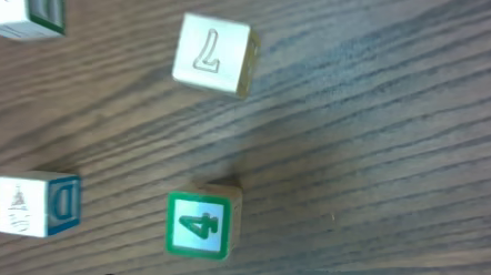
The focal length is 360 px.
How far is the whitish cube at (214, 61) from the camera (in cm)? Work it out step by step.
Physical span ≈ 2.9 cm
Edge pixels: (209, 87), (224, 20)
Span in pixels = √((224 − 209)² + (87 − 20)²) = 69 px
Distance = focal length × physical span / span in pixels = 360 × 2.9 / 69 = 15.1 cm
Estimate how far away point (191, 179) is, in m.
0.19
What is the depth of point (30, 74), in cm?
20.8
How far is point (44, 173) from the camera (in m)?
0.20
